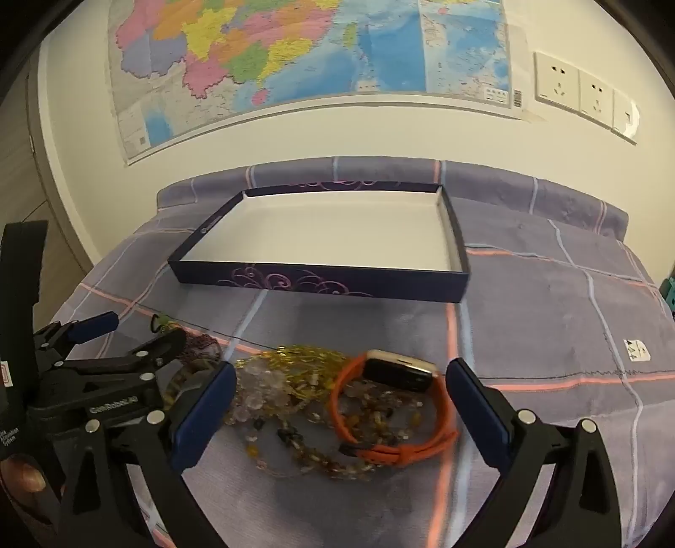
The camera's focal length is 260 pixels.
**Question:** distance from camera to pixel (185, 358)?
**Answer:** 18 centimeters

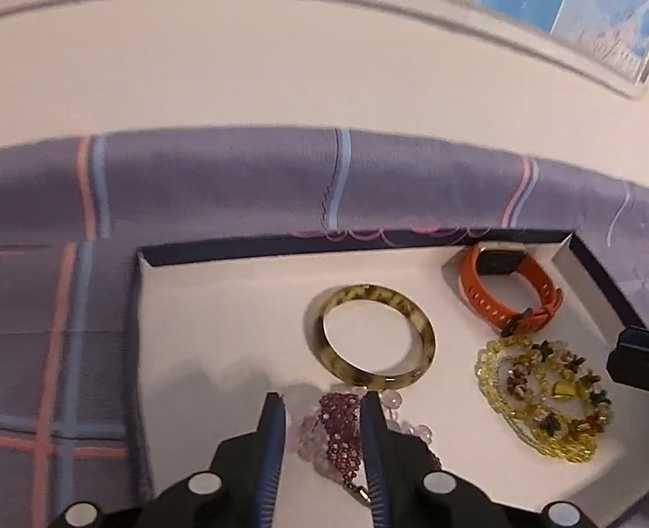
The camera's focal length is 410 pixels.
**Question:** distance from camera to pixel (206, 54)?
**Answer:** 23 centimeters

